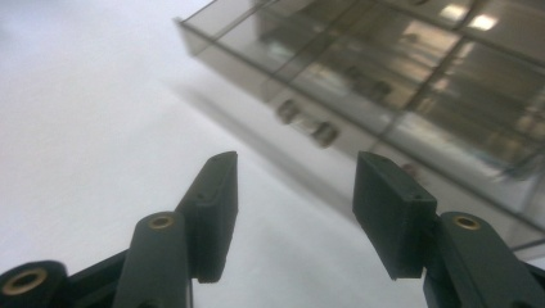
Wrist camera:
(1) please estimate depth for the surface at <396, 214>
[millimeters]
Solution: 72 mm.
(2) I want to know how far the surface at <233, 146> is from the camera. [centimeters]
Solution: 19.8 cm.
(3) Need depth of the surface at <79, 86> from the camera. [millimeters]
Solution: 235 mm.
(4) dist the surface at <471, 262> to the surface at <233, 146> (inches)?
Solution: 6.3 in.
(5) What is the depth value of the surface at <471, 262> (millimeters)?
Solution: 54 mm.
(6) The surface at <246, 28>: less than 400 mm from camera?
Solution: Yes.
